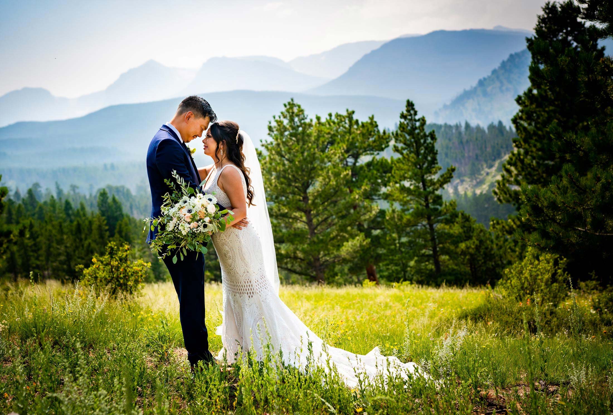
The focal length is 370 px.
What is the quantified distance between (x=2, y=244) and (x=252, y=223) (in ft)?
27.9

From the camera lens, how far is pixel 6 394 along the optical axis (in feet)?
9.77

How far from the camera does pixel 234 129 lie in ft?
13.7

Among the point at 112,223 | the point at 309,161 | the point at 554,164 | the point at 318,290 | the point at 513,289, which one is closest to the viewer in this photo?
the point at 513,289

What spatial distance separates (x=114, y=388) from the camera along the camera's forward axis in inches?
109

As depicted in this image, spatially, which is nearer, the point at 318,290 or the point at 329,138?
the point at 318,290

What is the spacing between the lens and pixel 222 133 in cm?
411

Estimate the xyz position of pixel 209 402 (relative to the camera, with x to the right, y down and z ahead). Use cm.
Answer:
(-83, 168, 315)

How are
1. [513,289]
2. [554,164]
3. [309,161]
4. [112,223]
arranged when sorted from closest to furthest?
[513,289] → [554,164] → [309,161] → [112,223]

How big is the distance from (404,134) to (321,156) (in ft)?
20.0

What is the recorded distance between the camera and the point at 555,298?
6629 mm

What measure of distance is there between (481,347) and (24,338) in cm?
546

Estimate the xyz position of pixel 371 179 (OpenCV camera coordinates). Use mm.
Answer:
(4141, -1801, 23203)

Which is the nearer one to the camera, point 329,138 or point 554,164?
point 554,164

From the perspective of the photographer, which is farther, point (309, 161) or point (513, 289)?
point (309, 161)

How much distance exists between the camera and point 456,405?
3.20m

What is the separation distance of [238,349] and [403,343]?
82.3 inches

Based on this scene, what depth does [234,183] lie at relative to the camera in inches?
156

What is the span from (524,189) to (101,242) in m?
46.9

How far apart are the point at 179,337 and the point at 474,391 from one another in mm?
3468

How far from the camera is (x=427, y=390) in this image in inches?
123

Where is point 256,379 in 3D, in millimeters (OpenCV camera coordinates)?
(-418, 1443, 3078)

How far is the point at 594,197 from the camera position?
5.05m
